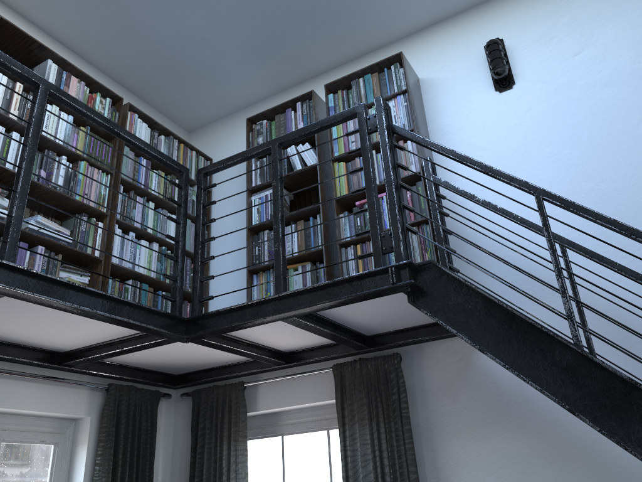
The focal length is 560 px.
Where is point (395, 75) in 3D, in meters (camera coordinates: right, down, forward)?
(0.46, -0.88, 3.42)

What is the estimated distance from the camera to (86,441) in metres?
3.08

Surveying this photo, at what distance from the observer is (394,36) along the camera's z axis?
3833mm

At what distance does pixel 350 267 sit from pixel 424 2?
5.93 ft

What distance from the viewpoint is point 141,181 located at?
3.64 meters

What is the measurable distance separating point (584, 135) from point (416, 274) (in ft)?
4.66

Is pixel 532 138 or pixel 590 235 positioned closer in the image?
pixel 590 235

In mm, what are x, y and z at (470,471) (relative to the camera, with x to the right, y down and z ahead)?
(713, 1201, 2648)

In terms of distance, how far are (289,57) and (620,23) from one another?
81.9 inches

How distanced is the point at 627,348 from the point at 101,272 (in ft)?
8.84

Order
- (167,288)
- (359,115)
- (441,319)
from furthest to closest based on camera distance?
(167,288) → (359,115) → (441,319)

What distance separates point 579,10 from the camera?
10.6ft

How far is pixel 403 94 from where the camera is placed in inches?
131

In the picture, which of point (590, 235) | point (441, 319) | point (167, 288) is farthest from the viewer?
point (167, 288)

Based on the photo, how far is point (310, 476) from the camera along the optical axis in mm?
3200

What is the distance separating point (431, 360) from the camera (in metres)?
2.94

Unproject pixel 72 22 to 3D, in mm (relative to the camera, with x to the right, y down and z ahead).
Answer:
(-1590, -1251, 3554)

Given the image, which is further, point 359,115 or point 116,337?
point 116,337

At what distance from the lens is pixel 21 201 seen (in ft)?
6.77

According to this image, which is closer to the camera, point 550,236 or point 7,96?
point 550,236

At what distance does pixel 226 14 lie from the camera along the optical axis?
3.57 m

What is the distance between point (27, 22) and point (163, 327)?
229 cm

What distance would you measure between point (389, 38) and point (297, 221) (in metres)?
1.45
